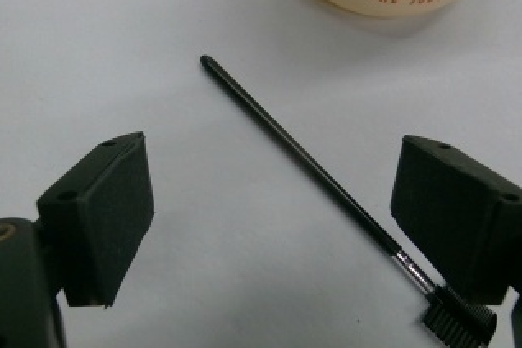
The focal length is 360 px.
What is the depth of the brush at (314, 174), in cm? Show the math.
True size ≈ 16.5 cm
Edges: (201, 60), (486, 346)
Apparent size = √((486 - 201)² + (346 - 60)²) = 404 px
Depth = focal length · true size / apparent size = 360 · 16.5 / 404 = 14.7 cm
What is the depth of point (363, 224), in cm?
14.6
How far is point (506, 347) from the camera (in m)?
0.14
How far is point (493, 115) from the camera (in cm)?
16.1
